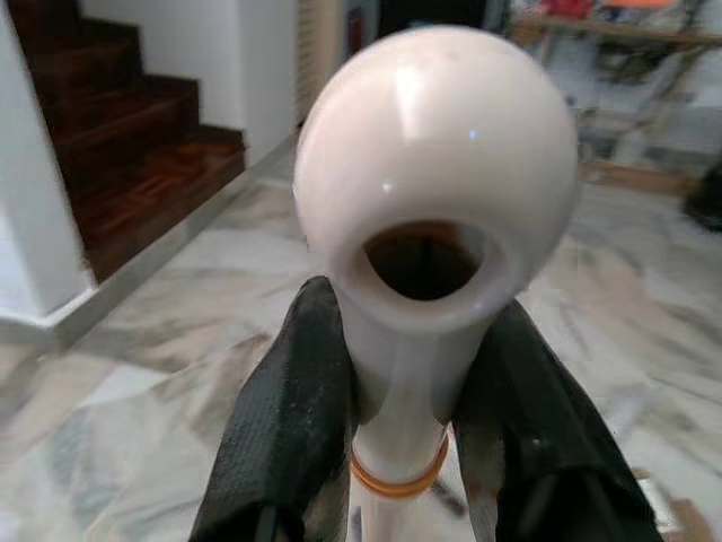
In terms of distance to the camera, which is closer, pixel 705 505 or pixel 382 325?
pixel 382 325

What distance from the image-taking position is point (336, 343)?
0.069m

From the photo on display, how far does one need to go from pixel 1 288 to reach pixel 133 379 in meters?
0.326

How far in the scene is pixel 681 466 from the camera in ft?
3.010

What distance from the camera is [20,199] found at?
0.870 meters

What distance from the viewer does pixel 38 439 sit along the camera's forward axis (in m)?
0.857

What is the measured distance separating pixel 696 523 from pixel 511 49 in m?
1.069

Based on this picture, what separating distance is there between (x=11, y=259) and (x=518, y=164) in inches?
43.22

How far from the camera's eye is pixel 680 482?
88.7 cm

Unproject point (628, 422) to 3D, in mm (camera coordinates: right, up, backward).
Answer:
(576, -327, -999)

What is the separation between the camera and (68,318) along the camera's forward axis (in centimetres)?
102.5

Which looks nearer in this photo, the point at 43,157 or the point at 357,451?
the point at 357,451

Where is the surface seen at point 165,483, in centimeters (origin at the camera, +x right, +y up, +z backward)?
(-35.5, -37.5, -81.5)

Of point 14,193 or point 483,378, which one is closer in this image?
point 483,378

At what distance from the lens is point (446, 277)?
6.6cm

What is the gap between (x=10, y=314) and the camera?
0.985 meters

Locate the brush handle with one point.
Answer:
(434,203)
